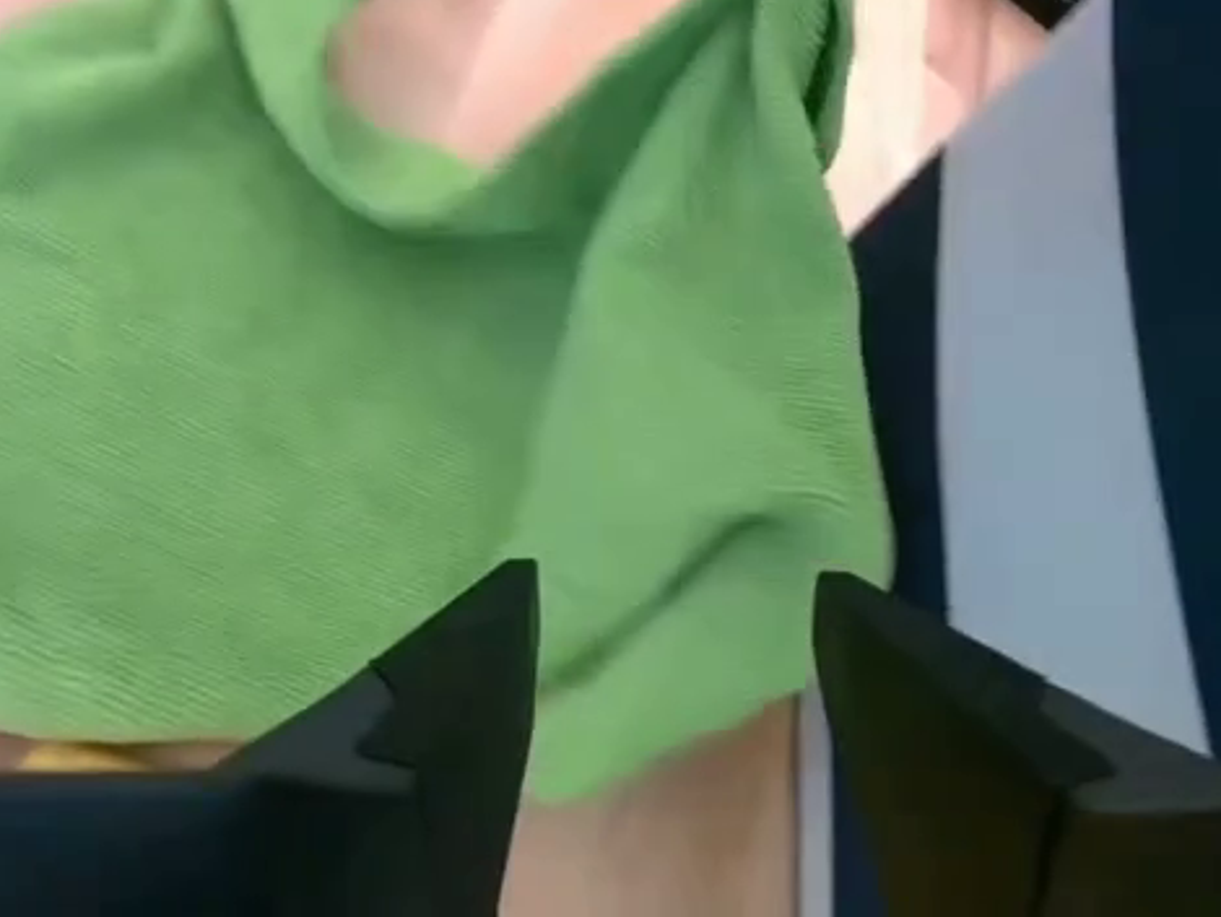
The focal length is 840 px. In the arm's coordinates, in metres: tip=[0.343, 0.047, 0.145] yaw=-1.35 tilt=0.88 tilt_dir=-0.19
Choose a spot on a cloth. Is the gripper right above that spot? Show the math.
Cloth: pixel (224, 367)
Where the gripper would land: (401, 719)
Offset right in the image ≈ -0.063 m
Offset up in the image ≈ 0.094 m
Image right, in the arm's axes = (cos(yaw), sin(yaw)) = (cos(-1.35), sin(-1.35)) = (0.219, -0.976)
Image up, in the arm's axes = (-sin(yaw), cos(yaw)) = (0.976, 0.219)
Move = offset right * image right + offset up * image up = -0.063 * (0.219, -0.976) + 0.094 * (0.976, 0.219) = (0.078, 0.082) m
Goal = tip + move = (0.343, 0.047) + (0.078, 0.082) = (0.421, 0.129) m
Distance to move = sqrt(0.078^2 + 0.082^2) = 0.113 m
Lined up (within 0.02 m)? 0.113 >= 0.02, so no
